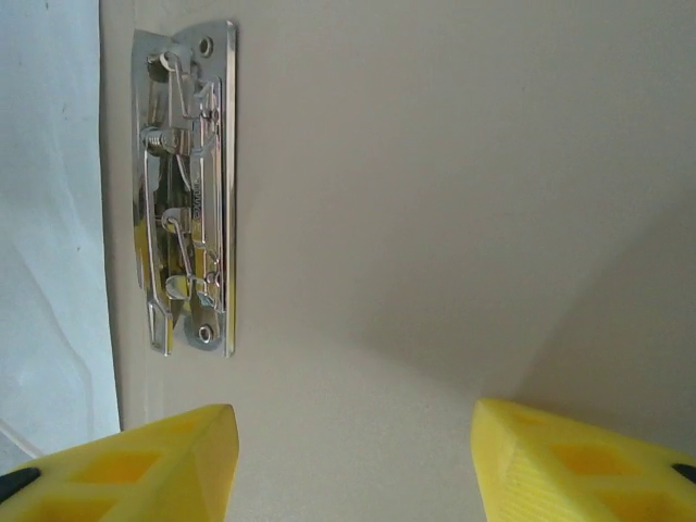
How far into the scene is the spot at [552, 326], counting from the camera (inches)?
Depth: 3.4 inches.
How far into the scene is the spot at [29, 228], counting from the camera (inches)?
Depth: 8.3 inches.
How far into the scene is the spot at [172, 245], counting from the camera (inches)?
Depth: 5.7 inches.
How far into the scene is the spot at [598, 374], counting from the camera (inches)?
Depth: 3.3 inches.
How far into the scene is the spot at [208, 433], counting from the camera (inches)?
Depth: 3.1 inches.
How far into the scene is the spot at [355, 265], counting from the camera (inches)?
Depth: 4.3 inches.
